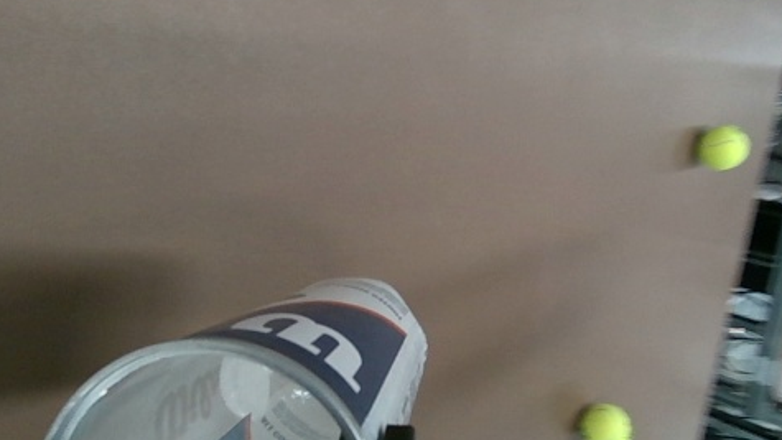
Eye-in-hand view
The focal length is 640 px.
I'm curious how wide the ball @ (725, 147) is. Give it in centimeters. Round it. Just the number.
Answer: 7
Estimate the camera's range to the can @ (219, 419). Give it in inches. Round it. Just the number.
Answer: 7
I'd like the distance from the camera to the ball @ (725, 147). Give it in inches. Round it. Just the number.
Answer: 37
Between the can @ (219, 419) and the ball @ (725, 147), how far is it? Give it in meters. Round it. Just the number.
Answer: 0.94
